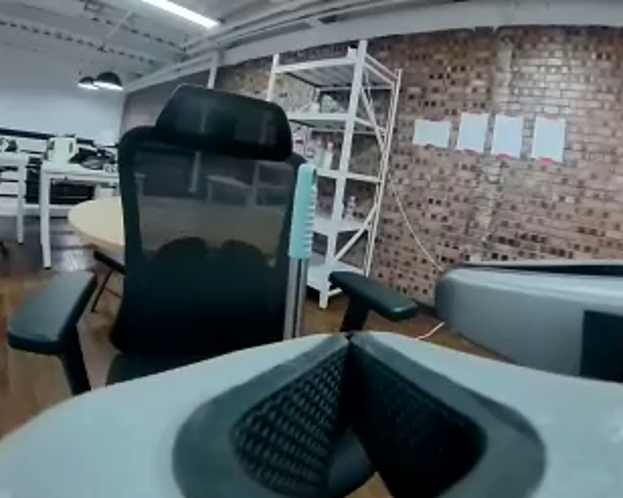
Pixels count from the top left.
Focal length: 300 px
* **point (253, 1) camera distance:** 3.0 m
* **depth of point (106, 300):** 1.9 m
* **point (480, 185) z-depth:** 2.0 m
